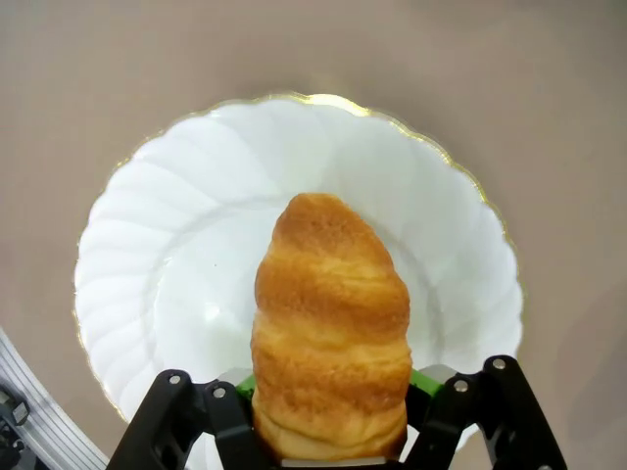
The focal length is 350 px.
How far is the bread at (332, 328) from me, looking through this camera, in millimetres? 92 millimetres
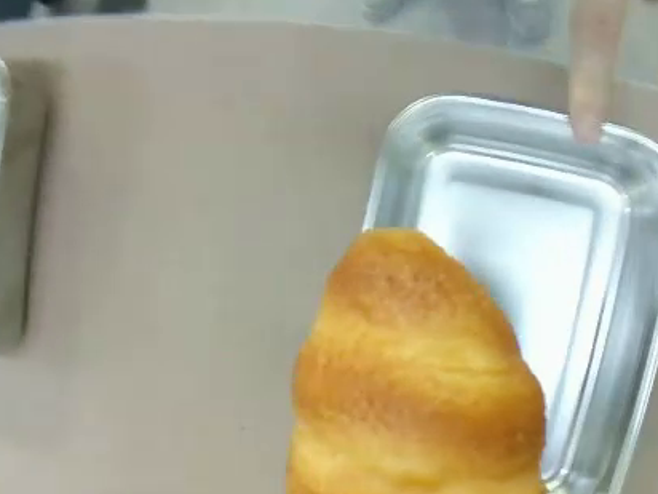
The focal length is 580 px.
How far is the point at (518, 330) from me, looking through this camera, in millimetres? 267 millimetres
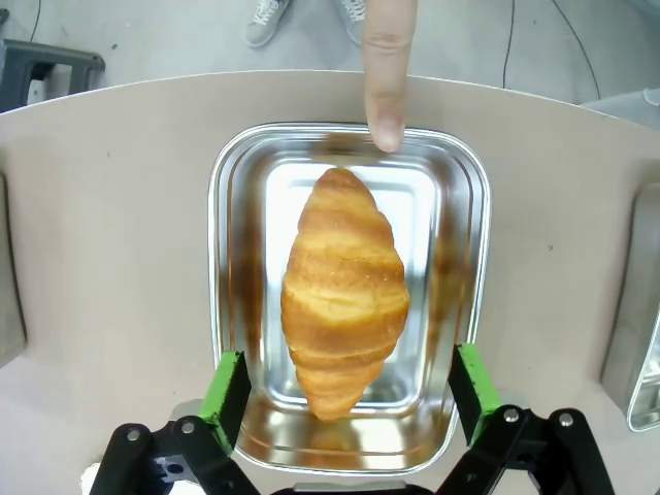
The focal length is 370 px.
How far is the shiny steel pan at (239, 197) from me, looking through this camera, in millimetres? 184 millimetres
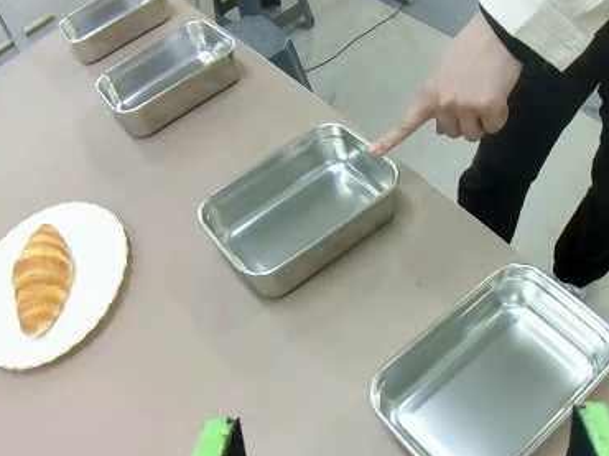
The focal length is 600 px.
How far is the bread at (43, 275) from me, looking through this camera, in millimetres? 610 millimetres
